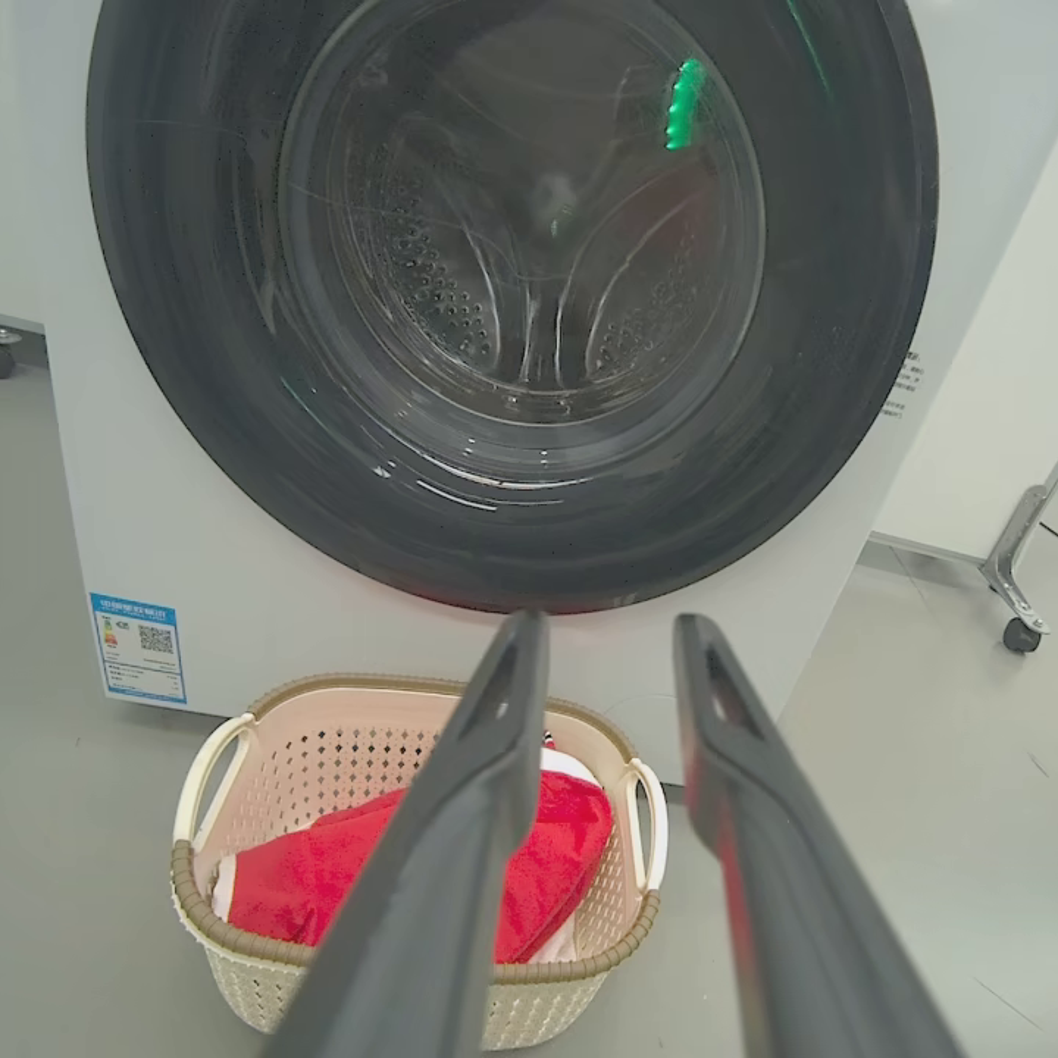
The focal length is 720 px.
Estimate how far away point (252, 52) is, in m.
0.37
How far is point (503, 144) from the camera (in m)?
0.43
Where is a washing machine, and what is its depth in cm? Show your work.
Location: (515, 274)
Edge pixels: (53, 387), (935, 387)
Size in pixels = 935 - 53 = 882 px
Real size: about 57.8 cm
Distance from the camera = focal length * real size / size in pixels = 720 * 57.8 / 882 = 47.2 cm
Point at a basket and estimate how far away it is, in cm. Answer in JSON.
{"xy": [332, 736], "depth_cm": 53.5}
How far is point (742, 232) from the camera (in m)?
0.42
